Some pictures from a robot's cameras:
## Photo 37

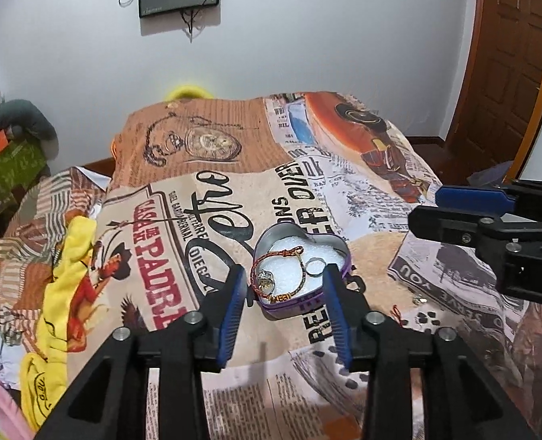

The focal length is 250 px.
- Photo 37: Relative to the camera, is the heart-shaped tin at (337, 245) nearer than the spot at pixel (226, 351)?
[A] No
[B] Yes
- A
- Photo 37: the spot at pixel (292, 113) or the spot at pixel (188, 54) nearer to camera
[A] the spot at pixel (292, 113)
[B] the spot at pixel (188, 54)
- A
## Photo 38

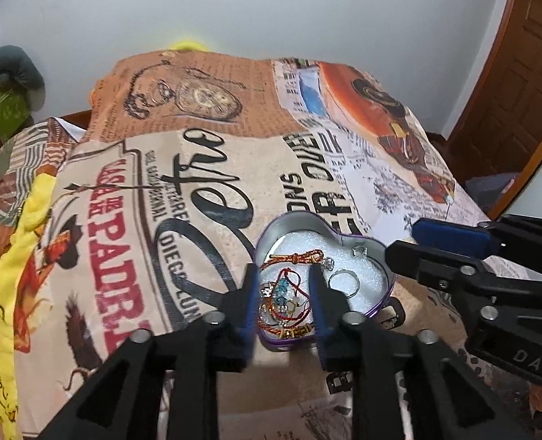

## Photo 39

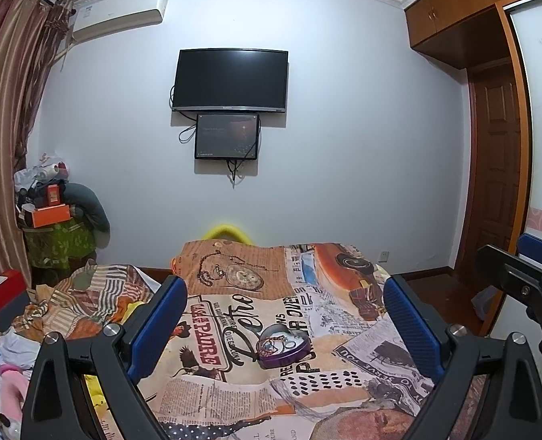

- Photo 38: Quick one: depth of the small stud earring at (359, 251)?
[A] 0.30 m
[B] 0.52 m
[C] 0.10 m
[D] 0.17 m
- D
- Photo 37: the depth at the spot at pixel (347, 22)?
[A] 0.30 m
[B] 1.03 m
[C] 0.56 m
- B
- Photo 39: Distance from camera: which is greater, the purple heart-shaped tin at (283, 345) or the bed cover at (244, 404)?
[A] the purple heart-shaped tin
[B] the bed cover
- A
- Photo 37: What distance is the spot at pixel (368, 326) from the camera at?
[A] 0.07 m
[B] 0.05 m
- A
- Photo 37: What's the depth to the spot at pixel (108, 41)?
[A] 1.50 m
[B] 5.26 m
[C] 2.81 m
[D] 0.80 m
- D
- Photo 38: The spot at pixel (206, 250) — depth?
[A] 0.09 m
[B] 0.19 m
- B
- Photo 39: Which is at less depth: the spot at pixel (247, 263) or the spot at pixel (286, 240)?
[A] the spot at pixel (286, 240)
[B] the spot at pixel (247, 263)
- B
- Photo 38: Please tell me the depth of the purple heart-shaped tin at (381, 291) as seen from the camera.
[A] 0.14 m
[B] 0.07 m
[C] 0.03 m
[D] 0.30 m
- A
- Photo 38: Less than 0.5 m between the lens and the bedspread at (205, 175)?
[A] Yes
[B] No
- A
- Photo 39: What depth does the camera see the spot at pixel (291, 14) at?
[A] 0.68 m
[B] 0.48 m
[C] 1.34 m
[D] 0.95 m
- C
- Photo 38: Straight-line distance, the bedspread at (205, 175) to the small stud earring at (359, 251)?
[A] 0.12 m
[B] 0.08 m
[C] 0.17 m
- C
